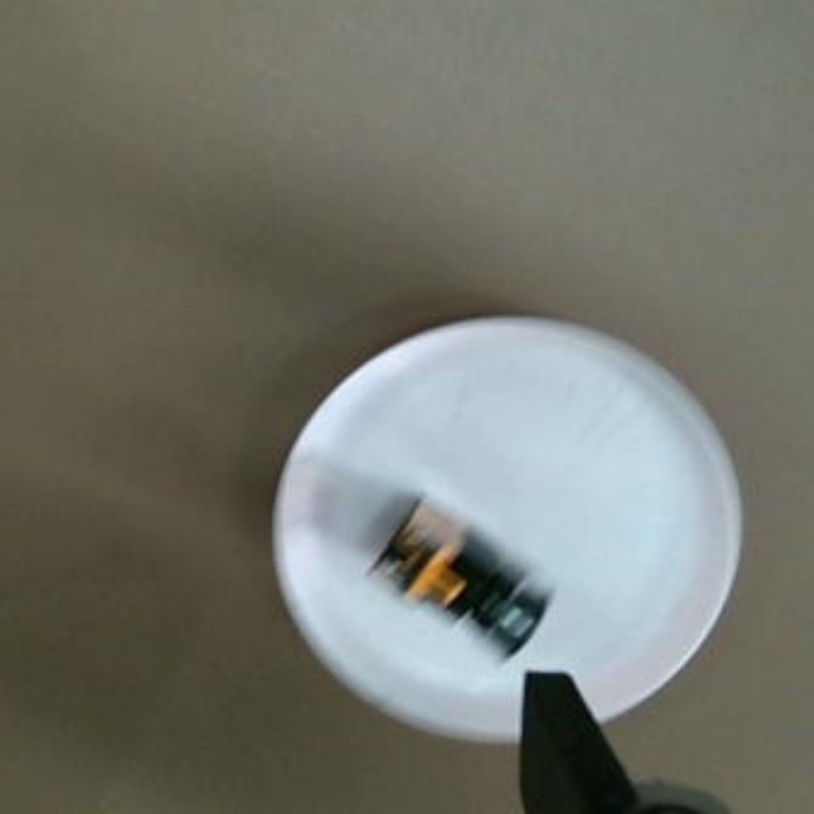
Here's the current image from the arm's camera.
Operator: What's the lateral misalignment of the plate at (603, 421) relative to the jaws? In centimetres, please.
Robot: 13.0 centimetres right.
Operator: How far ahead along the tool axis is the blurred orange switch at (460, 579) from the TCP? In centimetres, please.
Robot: 20.1 centimetres.
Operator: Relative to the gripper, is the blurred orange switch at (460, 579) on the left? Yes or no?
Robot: No.
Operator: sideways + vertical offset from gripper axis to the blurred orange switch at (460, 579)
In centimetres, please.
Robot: 6.9 centimetres right, then 5.3 centimetres down.
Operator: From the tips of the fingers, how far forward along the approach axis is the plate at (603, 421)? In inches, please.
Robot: 8.7 inches.
